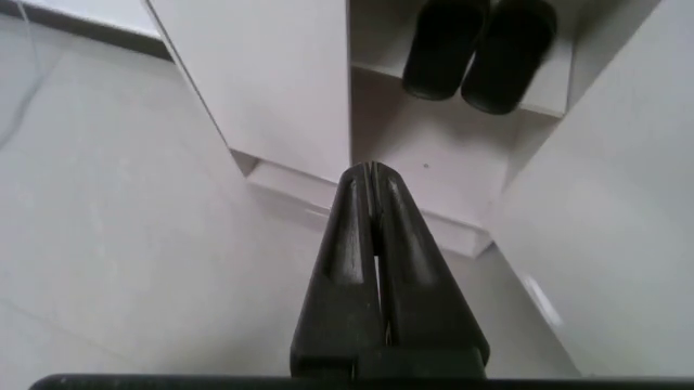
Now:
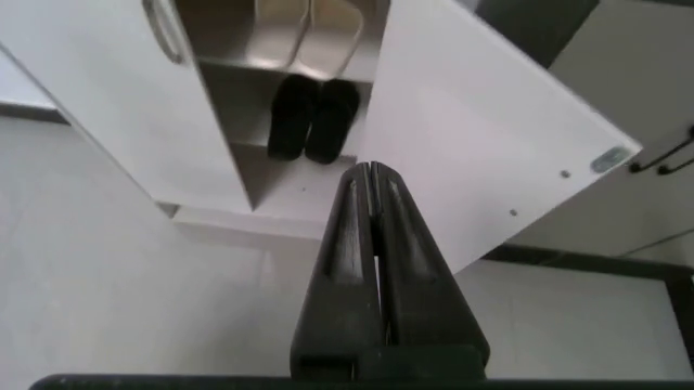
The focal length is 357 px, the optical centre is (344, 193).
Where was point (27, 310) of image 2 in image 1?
[76, 250]
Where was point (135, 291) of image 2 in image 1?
[188, 256]
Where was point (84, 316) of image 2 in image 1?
[128, 272]
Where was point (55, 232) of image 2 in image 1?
[124, 171]
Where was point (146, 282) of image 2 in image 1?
[204, 247]
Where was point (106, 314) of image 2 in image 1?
[152, 276]
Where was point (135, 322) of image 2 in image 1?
[180, 293]
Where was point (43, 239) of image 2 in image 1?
[111, 177]
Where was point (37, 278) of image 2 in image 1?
[94, 218]
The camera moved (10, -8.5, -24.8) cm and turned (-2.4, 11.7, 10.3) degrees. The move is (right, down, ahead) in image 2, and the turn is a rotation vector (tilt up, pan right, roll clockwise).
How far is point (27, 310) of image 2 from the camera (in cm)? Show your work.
Match in image 1: (76, 250)
Lens distortion: small
With the camera's turn undone = (76, 250) rotated by (2.4, -11.7, -10.3) degrees = (-39, 308)
Disparity in x = -39 - 27 = -66 px
Pixels from centre = -39 - 344 = -383 px
Depth = (focal length * move right - pixels from centre * move ahead) / disparity = (357 * 10 - (-383) * (-24.8)) / (-66) = (3570 - 9498.4) / (-66) = -5928.4 / (-66) = 89.8 cm
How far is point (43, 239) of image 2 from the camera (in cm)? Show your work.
Match in image 1: (111, 177)
Lens distortion: small
With the camera's turn undone = (111, 177) rotated by (2.4, -11.7, -10.3) degrees = (-11, 215)
Disparity in x = -11 - 43 = -54 px
Pixels from centre = -11 - 344 = -355 px
Depth = (focal length * move right - pixels from centre * move ahead) / disparity = (357 * 10 - (-355) * (-24.8)) / (-54) = (3570 - 8804) / (-54) = -5234 / (-54) = 96.9 cm
